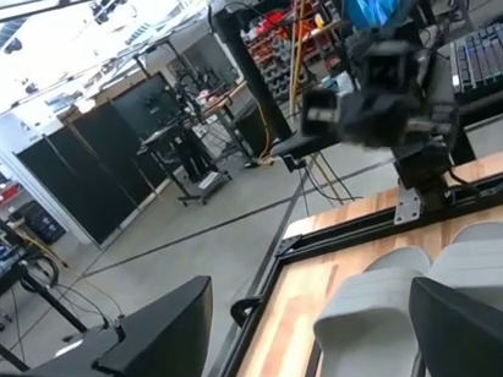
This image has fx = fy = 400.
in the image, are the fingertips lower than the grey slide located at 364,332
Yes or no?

No.

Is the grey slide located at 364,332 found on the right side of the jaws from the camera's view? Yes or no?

Yes

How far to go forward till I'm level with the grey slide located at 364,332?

I'd say 21 centimeters.

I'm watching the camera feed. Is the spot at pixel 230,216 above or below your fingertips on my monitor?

In the image, the spot at pixel 230,216 is above the fingertips.

